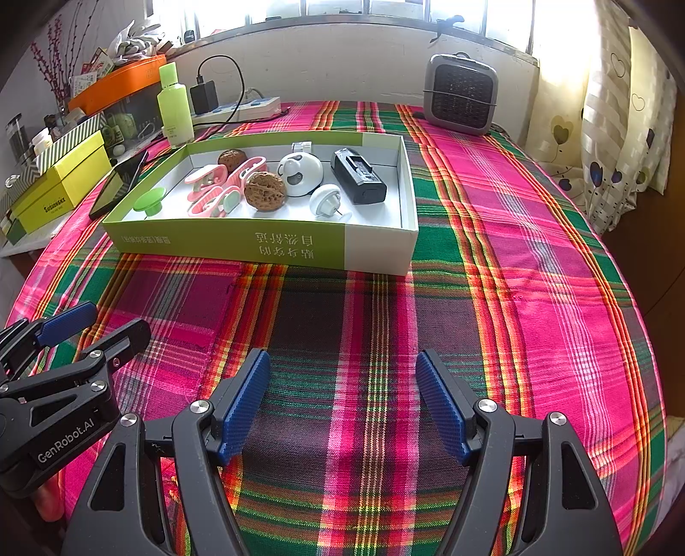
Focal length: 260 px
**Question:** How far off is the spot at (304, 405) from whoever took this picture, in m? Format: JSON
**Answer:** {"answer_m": 0.109}

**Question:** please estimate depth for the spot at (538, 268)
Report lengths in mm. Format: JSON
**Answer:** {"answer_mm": 157}

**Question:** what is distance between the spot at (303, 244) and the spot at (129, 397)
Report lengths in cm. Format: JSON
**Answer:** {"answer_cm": 13.6}

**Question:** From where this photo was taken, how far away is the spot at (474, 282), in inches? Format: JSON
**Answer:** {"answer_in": 5.9}

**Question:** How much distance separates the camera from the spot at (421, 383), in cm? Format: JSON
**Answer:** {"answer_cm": 10.5}

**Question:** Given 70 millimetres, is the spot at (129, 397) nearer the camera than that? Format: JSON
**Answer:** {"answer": false}

